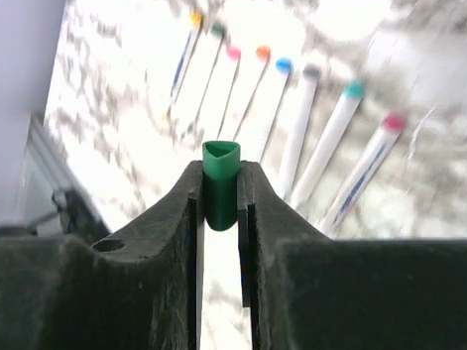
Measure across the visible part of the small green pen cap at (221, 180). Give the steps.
Physical span ≈ 3.1 cm
Edge pixels: (221, 141), (221, 231)
Apparent span = 231 − 141 = 90 px
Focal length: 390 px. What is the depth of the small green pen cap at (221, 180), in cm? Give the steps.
Depth = focal length × physical span / apparent span = 390 × 3.1 / 90 = 13.4 cm
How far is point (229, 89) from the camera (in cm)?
34.0
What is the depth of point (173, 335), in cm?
7.0
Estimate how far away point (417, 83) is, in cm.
23.1
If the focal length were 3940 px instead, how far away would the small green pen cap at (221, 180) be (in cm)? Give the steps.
Depth = focal length × physical span / apparent span = 3940 × 3.1 / 90 = 135.7 cm
